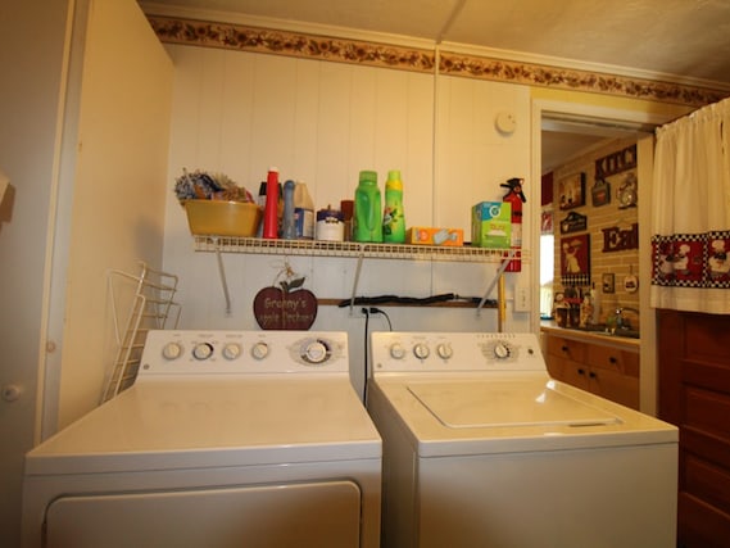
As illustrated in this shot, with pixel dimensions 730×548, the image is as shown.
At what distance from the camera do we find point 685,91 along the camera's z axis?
1.91 m

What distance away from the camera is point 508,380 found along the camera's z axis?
1308 mm

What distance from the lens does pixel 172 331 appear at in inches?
47.6

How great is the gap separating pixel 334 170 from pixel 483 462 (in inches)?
52.4

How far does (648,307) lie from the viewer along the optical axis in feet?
6.22

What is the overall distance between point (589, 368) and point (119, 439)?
2.85 m

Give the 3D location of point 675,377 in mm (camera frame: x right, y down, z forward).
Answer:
(1600, 536, 1726)

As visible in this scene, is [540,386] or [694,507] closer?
[540,386]

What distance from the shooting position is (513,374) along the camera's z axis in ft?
4.39

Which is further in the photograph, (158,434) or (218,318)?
(218,318)

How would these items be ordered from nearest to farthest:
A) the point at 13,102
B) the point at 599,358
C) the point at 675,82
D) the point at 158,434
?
the point at 158,434, the point at 13,102, the point at 675,82, the point at 599,358

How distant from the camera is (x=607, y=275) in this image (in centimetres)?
280

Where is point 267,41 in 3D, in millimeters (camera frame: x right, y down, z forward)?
(-458, -1092, 1602)

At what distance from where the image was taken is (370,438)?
2.43ft

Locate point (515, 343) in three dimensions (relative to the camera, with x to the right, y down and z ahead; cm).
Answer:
(62, 29, 140)

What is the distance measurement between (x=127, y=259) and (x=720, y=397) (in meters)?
2.58

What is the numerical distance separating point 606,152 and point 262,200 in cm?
295

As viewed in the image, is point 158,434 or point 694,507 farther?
point 694,507

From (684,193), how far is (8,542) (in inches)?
111

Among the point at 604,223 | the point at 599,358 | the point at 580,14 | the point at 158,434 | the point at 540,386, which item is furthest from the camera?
the point at 604,223

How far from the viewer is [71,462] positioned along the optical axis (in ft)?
2.11

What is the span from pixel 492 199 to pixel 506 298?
0.51 meters

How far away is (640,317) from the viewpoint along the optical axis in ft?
6.35
